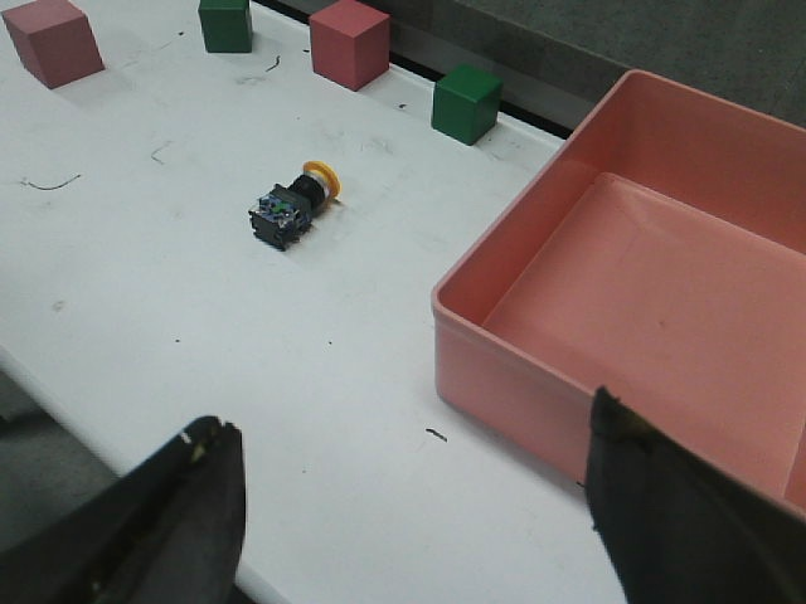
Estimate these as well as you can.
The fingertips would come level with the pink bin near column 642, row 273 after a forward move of 381 mm.
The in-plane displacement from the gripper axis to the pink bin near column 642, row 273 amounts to 192 mm right and 96 mm down.
